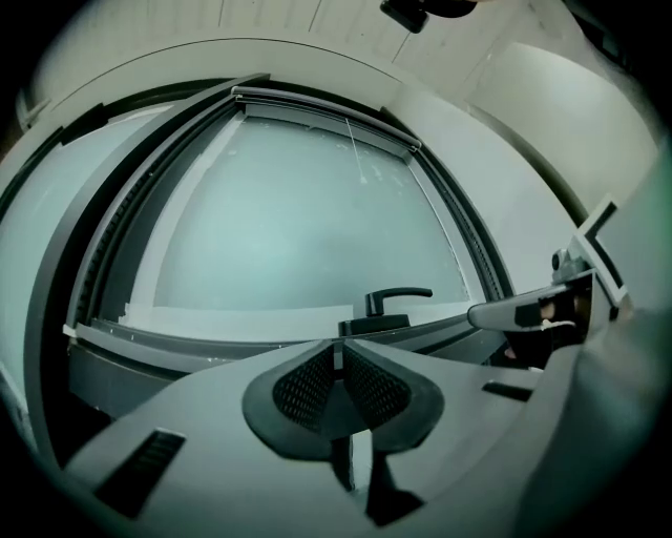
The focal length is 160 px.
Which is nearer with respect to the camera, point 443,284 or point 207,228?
point 207,228

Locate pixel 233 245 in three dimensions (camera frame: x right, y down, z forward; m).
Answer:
(-0.172, -0.035, 0.236)

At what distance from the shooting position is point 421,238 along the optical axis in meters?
0.422

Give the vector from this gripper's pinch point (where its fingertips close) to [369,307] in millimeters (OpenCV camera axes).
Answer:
(41, 10, 127)

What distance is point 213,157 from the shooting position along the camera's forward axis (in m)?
0.286

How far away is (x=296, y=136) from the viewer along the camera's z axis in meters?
0.443

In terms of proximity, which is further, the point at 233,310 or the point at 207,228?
the point at 207,228

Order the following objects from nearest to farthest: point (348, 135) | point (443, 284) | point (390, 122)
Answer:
point (443, 284), point (348, 135), point (390, 122)

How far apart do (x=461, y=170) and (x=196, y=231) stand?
0.846 meters

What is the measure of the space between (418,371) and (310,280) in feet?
0.718

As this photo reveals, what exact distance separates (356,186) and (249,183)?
0.902 ft

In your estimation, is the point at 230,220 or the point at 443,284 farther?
the point at 443,284

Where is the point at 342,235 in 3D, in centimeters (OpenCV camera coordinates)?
(1.2, -6.3, 32.2)

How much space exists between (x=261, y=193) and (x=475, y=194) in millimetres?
684

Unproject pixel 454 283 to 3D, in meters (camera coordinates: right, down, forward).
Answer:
(0.336, 0.048, 0.396)

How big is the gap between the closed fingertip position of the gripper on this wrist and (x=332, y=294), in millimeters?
153

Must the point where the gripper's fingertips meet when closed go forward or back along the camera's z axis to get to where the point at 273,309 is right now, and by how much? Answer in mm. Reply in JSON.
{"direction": "forward", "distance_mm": 110}

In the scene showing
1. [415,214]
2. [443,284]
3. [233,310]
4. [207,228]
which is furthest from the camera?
[415,214]

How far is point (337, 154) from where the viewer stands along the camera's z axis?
1.517 feet

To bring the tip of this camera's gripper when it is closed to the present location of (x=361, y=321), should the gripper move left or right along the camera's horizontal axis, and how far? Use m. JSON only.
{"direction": "right", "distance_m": 0.026}

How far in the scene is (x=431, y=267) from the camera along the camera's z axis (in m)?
0.383

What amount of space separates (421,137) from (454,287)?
2.640 ft

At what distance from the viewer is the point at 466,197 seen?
0.455m

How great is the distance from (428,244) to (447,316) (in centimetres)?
20.8

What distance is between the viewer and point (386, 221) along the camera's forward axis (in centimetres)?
39.5

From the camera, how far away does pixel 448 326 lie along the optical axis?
8.52 inches

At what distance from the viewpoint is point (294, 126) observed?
0.474 metres
